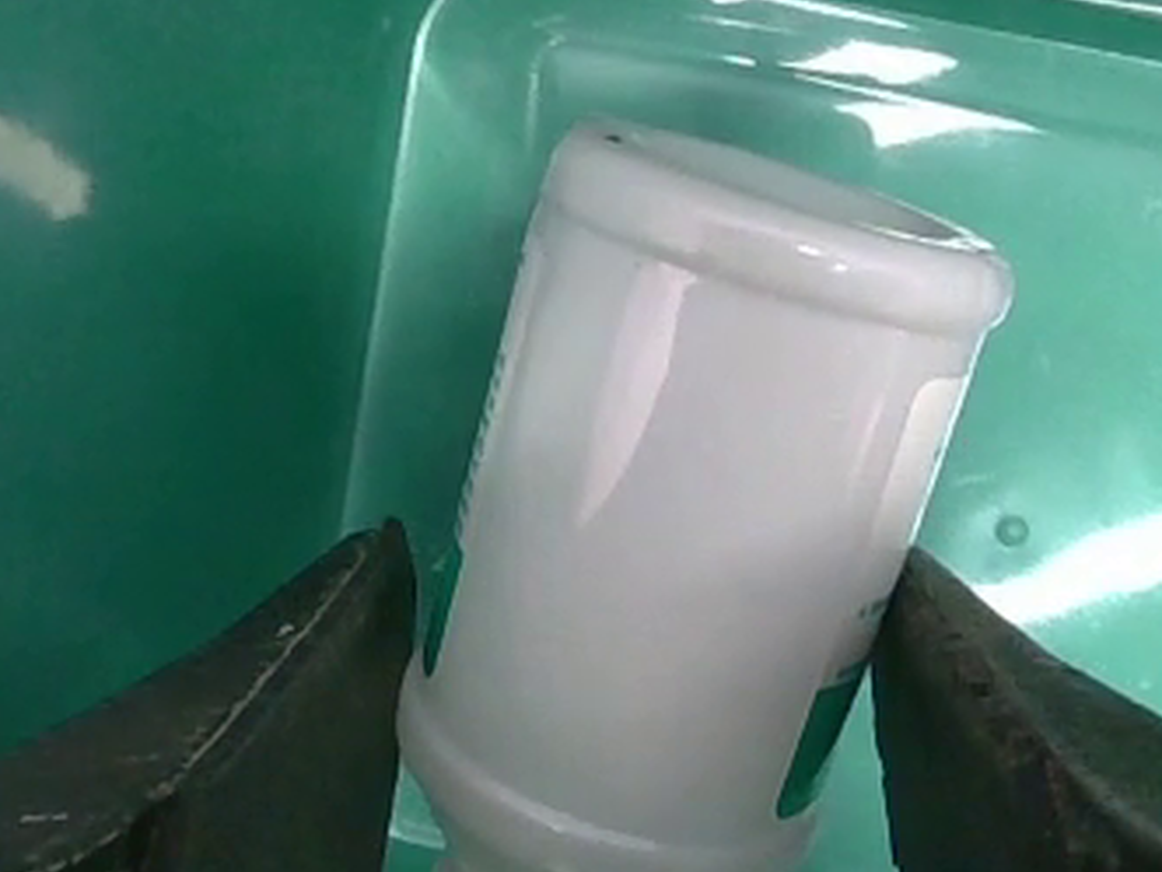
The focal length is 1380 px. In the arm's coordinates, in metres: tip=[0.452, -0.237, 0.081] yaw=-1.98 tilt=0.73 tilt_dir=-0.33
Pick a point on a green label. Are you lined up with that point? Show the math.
Green label: at (827, 716)
Spot straight below the gripper: (640, 565)
Error right in the image ≈ 0.019 m
Error up in the image ≈ -0.007 m
Image right, in the arm's axes = (cos(yaw), sin(yaw)) = (cos(-1.98), sin(-1.98)) = (-0.398, -0.917)
Image up, in the arm's axes = (-sin(yaw), cos(yaw)) = (0.917, -0.398)
Move = error right × image right + error up × image up = 0.019 × (-0.398, -0.917) + (-0.007) × (0.917, -0.398) = (-0.014, -0.015) m
Target = tip + move = (0.452, -0.237) + (-0.014, -0.015) = (0.438, -0.252) m
Length of the move = √((-0.014)² + (-0.015)²) = 0.021 m
Lined up (within 0.02 m)? 0.021 ≥ 0.02, so no
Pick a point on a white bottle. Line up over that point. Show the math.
White bottle: at (740, 337)
Spot straight below the gripper: (640, 565)
Error right in the image ≈ 0.011 m
Error up in the image ≈ 0.029 m
Image right, in the arm's axes = (cos(yaw), sin(yaw)) = (cos(-1.98), sin(-1.98)) = (-0.398, -0.917)
Image up, in the arm's axes = (-sin(yaw), cos(yaw)) = (0.917, -0.398)
Move = error right × image right + error up × image up = 0.011 × (-0.398, -0.917) + 0.029 × (0.917, -0.398) = (0.022, -0.022) m
Target = tip + move = (0.452, -0.237) + (0.022, -0.022) = (0.474, -0.259) m
Length of the move = √(0.022² + (-0.022)²) = 0.031 m
Already lined up (within 0.02 m)? 0.031 ≥ 0.02, so no
